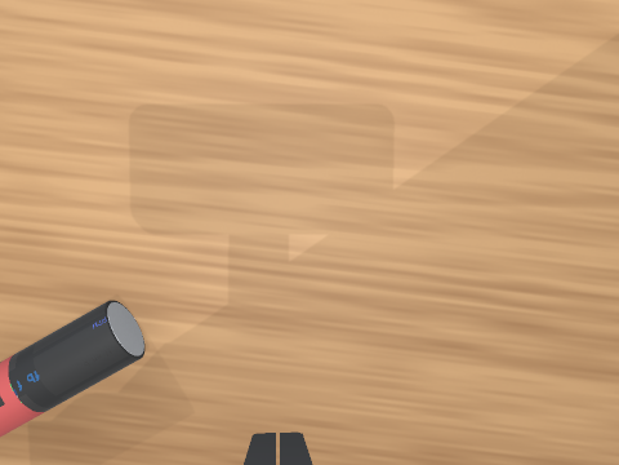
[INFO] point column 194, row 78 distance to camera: 14.3cm.
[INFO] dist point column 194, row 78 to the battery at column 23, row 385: 9.4cm.
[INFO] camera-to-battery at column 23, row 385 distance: 13.0cm.
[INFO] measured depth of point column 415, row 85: 14.5cm.
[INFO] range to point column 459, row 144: 14.7cm.
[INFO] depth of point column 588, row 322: 15.3cm.
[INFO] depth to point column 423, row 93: 14.6cm.
